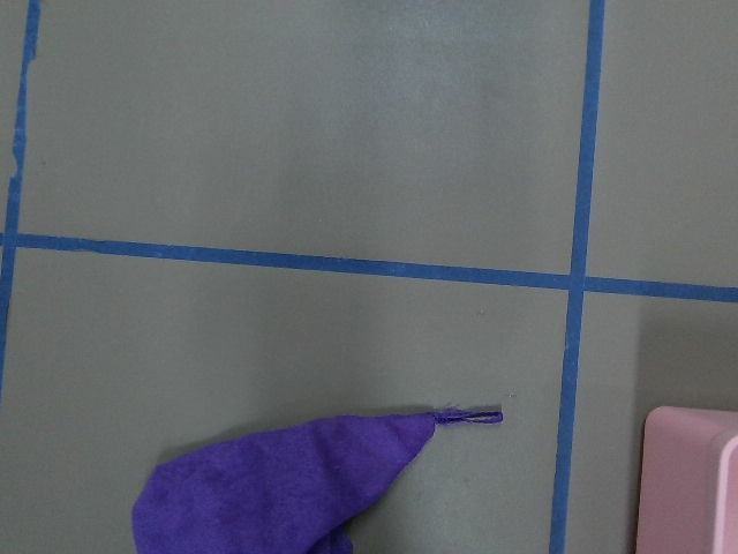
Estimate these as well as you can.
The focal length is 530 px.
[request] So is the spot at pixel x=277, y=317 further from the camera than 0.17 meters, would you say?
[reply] Yes.
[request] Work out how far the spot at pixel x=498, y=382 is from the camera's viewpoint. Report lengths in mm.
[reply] Around 358 millimeters.
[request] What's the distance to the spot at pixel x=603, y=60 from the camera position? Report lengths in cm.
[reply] Around 35.9 centimeters.
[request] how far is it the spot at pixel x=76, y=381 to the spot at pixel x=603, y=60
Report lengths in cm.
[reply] Around 42.6 centimeters.
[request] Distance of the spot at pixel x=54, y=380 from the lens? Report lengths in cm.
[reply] Around 37.7 centimeters.
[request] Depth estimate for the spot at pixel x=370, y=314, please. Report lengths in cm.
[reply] Around 36.5 centimeters.
